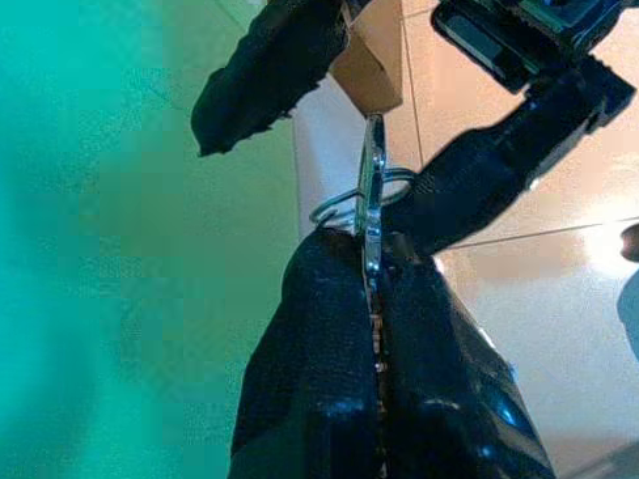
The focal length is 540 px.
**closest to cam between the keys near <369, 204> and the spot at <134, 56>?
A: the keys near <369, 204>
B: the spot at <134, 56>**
A

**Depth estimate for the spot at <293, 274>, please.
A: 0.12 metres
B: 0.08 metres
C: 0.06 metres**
B

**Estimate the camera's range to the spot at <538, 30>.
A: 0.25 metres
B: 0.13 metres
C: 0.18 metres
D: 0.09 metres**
B

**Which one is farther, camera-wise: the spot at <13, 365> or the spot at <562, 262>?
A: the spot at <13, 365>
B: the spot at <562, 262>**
B

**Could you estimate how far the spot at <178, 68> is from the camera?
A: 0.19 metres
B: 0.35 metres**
B

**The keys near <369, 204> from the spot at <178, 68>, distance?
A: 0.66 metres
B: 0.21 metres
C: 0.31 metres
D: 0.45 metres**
C

